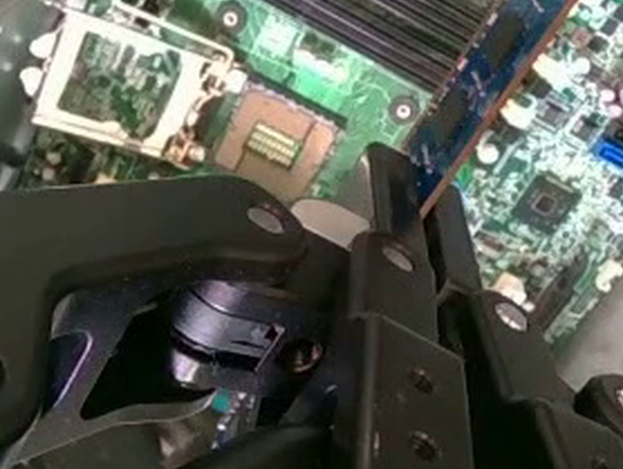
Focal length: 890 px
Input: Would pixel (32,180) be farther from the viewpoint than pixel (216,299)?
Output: Yep.
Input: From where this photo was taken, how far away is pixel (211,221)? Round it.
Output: Approximately 0.11 metres.
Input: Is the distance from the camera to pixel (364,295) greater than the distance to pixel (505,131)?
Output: Nope.
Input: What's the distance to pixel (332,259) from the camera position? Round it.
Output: Approximately 0.13 metres.
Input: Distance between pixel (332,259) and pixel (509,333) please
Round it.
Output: Approximately 0.03 metres.
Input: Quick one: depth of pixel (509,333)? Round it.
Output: Approximately 0.12 metres.
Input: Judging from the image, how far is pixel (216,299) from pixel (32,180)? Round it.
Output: Approximately 0.28 metres.
